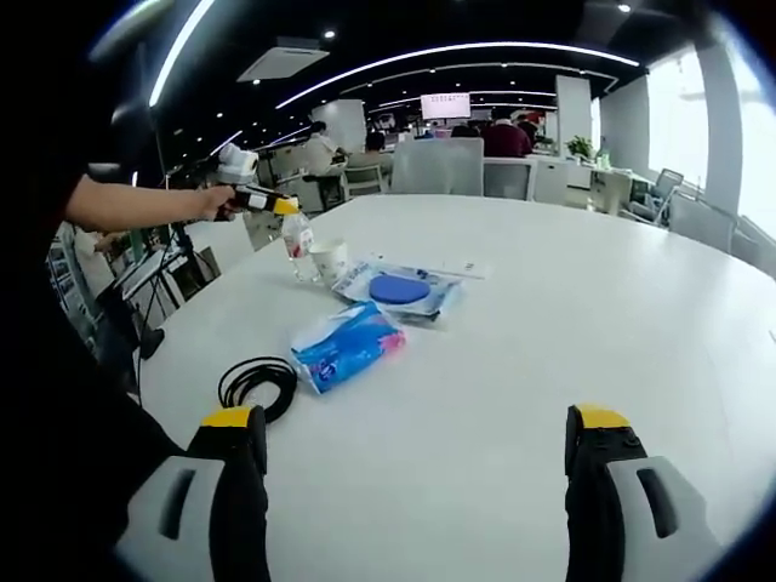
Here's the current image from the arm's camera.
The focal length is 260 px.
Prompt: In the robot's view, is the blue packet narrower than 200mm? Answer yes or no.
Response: yes

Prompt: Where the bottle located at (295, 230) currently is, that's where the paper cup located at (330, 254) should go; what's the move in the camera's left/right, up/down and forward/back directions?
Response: left by 73mm, up by 47mm and back by 8mm

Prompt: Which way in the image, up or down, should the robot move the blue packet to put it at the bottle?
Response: up

